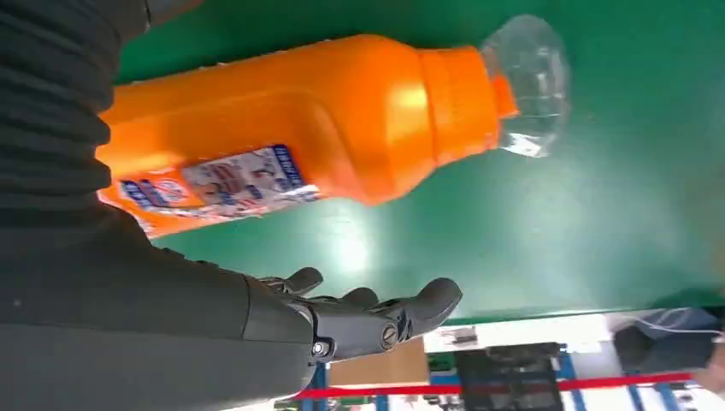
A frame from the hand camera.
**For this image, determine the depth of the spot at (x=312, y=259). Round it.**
43 centimetres

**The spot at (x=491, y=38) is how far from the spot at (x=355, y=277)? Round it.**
38 centimetres

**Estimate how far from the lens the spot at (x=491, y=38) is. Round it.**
17 centimetres

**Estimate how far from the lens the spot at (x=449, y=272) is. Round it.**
49 centimetres

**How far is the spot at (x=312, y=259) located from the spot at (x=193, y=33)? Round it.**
30 centimetres

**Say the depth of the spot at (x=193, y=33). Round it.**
17 centimetres

